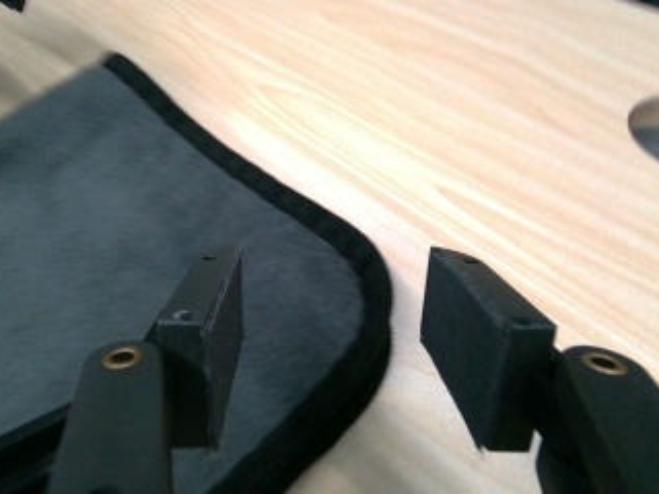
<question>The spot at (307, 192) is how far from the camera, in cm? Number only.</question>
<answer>18</answer>
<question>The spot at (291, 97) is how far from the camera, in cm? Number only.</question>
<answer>21</answer>
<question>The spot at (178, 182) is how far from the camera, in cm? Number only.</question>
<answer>18</answer>
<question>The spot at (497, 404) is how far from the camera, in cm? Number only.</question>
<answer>7</answer>
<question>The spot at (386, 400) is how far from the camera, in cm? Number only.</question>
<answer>14</answer>
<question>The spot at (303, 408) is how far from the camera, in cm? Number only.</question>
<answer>13</answer>
